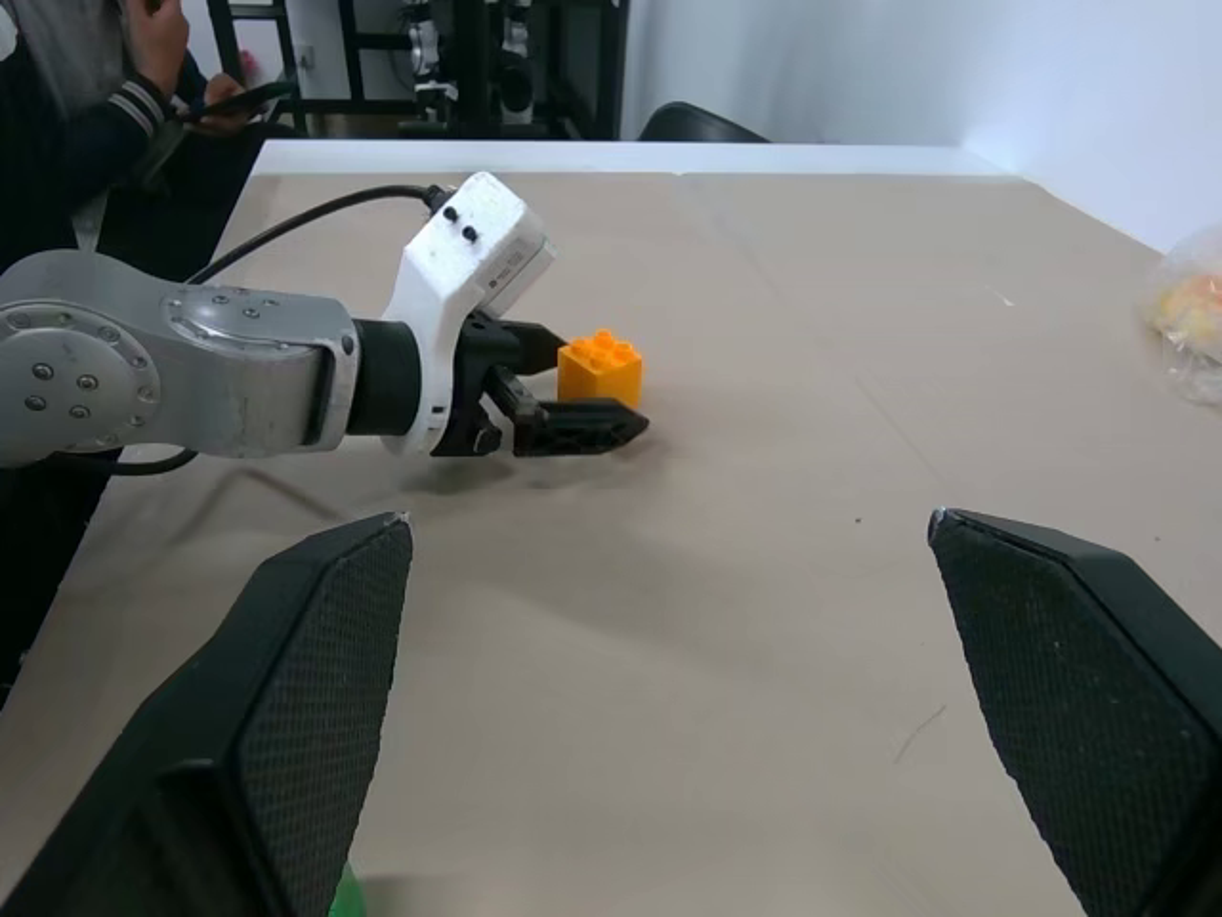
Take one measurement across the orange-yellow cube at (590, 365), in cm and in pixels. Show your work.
Actual size ~ 4.0 cm
Endpoints: (560, 363), (642, 371)
Size in pixels = sqrt((642 - 560)**2 + (371 - 363)**2) = 82 px
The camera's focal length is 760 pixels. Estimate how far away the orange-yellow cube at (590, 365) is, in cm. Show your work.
Depth = focal length * actual size / size in pixels = 760 * 4.0 / 82 = 37.1 cm
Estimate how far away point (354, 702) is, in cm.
7.8
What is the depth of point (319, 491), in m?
0.333
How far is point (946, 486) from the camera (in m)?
0.375
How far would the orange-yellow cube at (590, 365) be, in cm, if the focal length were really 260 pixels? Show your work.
Depth = focal length * actual size / size in pixels = 260 * 4.0 / 82 = 12.7 cm
